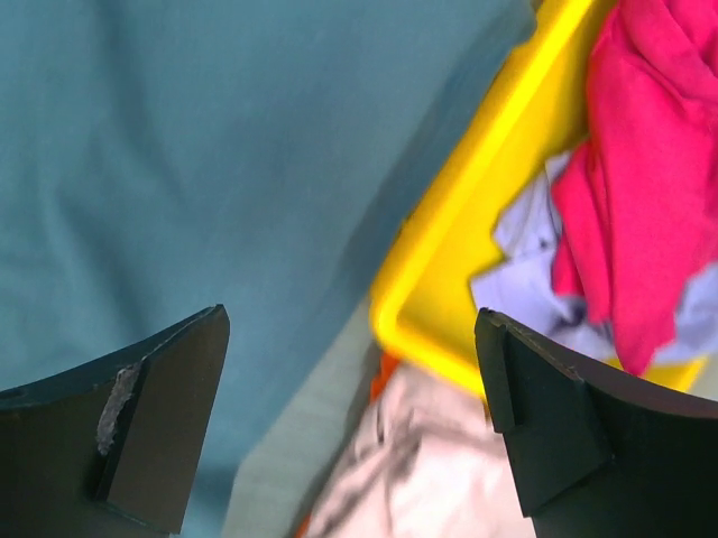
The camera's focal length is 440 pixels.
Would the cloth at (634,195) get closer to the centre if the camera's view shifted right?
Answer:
yes
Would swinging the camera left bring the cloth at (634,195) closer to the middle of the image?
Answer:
no
